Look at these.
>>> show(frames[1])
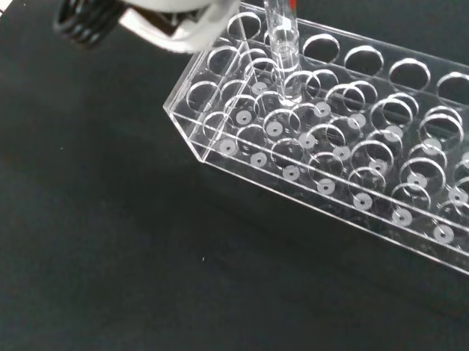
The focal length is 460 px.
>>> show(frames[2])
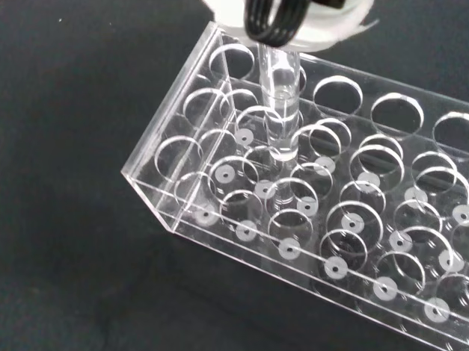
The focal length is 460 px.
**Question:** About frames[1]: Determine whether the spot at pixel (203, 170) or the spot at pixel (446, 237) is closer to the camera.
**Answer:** the spot at pixel (446, 237)

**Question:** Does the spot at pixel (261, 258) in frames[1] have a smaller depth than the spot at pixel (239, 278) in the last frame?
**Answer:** no

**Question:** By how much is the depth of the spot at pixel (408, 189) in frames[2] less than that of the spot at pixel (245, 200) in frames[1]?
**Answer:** 2.4 inches

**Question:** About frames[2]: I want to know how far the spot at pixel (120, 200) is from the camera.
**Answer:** 9.9 inches

